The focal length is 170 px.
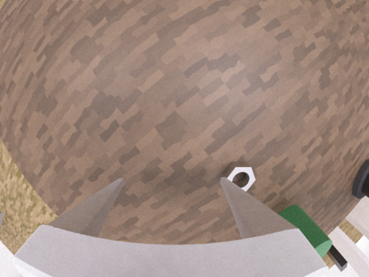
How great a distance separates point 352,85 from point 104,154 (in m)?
0.384

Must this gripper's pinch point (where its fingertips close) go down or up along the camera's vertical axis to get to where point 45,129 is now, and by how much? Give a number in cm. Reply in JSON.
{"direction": "up", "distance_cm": 5.2}

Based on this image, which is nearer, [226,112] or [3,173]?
[226,112]

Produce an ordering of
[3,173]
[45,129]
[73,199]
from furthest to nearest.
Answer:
1. [3,173]
2. [73,199]
3. [45,129]

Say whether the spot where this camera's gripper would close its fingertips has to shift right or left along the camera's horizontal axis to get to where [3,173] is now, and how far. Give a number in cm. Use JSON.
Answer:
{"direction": "left", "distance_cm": 208.3}

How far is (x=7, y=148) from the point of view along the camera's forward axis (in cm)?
17.5

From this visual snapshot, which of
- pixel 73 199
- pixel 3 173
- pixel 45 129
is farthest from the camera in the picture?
pixel 3 173

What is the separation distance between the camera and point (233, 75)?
16.6cm

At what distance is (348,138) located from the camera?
19.1 cm

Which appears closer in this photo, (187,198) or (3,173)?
(187,198)

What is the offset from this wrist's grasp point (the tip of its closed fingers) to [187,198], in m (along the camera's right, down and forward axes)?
(0.016, 0.034, 0.043)

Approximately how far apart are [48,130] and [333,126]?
0.404 metres

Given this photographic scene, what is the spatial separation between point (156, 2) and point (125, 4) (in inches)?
1.42

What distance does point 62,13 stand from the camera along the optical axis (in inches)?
5.32

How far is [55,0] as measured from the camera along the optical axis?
127 millimetres

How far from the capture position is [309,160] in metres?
0.196

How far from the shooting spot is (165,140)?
0.595 feet

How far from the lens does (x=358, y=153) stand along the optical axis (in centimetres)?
20.1

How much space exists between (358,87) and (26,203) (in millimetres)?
2451

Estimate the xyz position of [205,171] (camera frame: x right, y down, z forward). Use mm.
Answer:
(25, 38, 192)

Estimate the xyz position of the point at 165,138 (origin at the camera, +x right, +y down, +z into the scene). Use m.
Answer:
(-0.021, 0.000, 0.181)

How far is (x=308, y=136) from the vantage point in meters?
0.187

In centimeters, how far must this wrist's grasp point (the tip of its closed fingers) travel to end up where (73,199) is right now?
16.4

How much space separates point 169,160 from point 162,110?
0.184 feet

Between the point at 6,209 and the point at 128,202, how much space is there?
9.016 ft

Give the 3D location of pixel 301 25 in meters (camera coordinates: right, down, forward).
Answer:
(0.154, -0.148, 0.149)
